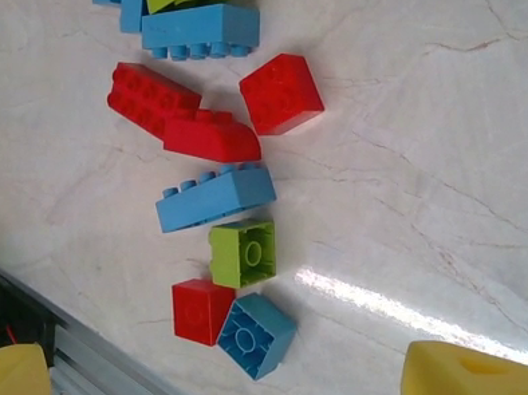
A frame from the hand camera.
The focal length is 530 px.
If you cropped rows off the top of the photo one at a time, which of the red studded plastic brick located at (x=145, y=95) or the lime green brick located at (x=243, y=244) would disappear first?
The red studded plastic brick
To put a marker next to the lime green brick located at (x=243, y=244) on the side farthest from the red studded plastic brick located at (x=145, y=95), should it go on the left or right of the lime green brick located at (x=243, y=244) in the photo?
Right
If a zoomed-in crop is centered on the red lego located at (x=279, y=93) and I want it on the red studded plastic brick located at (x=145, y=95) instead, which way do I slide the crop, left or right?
Left
